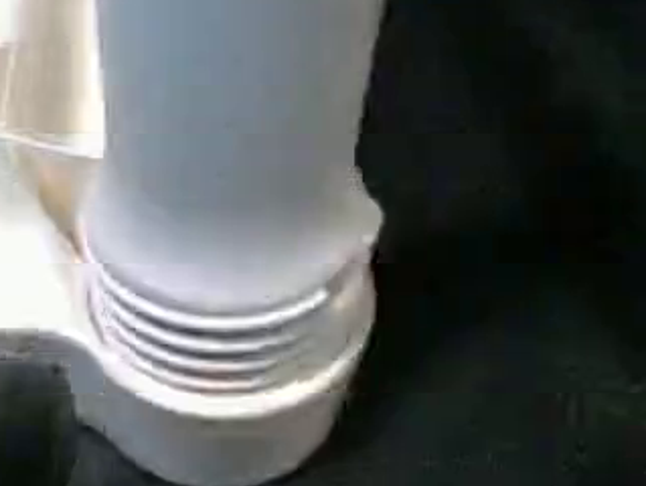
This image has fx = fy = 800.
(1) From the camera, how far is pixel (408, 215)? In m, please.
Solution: Close to 0.218 metres.
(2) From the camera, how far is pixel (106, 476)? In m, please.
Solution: Close to 0.159 metres.
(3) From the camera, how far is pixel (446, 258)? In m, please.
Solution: Close to 0.209 metres.
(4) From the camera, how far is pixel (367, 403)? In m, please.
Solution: Close to 0.178 metres.
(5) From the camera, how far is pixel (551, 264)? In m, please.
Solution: Close to 0.212 metres.
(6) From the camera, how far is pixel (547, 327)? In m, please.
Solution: Close to 0.198 metres.
